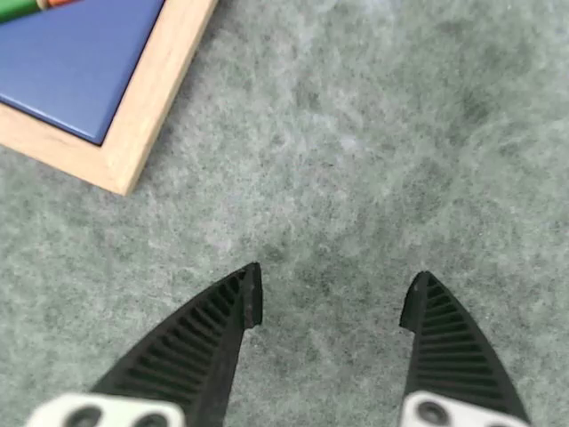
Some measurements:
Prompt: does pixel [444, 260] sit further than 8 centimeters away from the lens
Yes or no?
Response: yes

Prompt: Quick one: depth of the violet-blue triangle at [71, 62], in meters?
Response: The violet-blue triangle at [71, 62] sits about 0.104 meters away.

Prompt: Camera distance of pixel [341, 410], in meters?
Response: Approximately 0.140 meters.

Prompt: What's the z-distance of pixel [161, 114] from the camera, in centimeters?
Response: Roughly 11.0 centimeters.

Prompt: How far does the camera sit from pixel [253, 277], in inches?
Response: The depth is 4.5 inches.

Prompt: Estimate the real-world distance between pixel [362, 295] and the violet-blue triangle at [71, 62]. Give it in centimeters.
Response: Roughly 10.9 centimeters.

